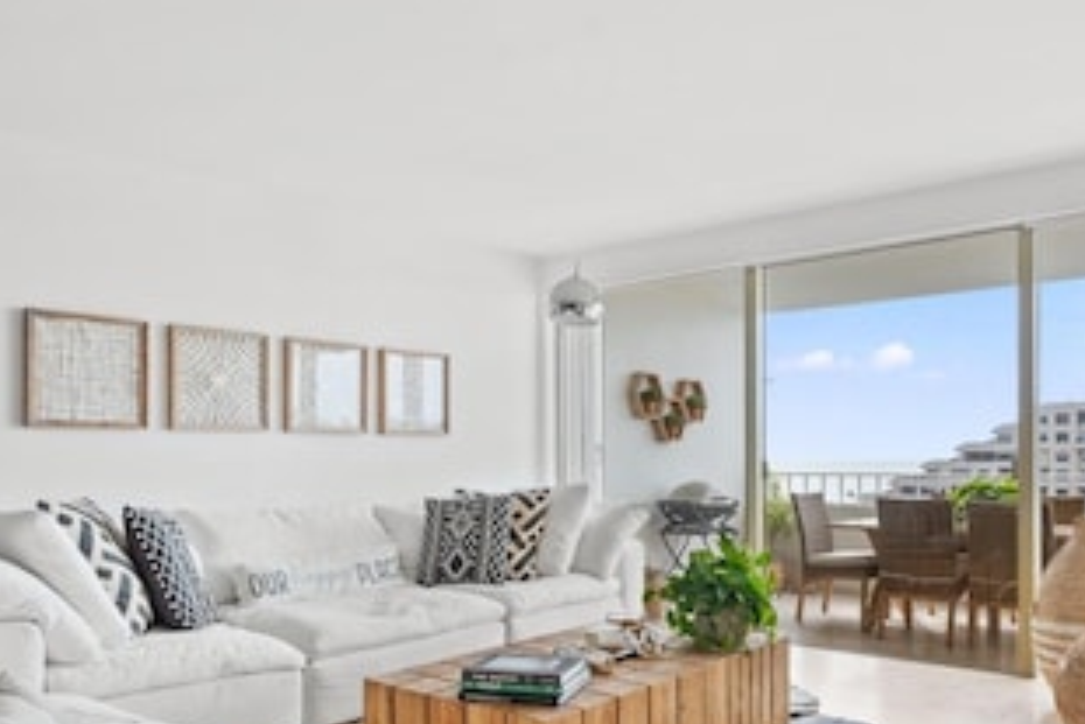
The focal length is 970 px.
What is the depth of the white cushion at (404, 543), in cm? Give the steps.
Opposite edges: (400, 505), (405, 578)
Physical size ≈ 37.5 cm
Size in pixels = √((405 − 400)² + (578 − 505)²) = 73 px
Distance from the camera = focal length × physical size ÷ size in pixels = 970 × 37.5 ÷ 73 = 498.3 cm
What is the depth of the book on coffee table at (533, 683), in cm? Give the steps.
Opposite edges: (457, 678), (590, 678)
Physical size ≈ 35.2 cm
Size in pixels = 590 − 457 = 133 px
Distance from the camera = focal length × physical size ÷ size in pixels = 970 × 35.2 ÷ 133 = 256.7 cm
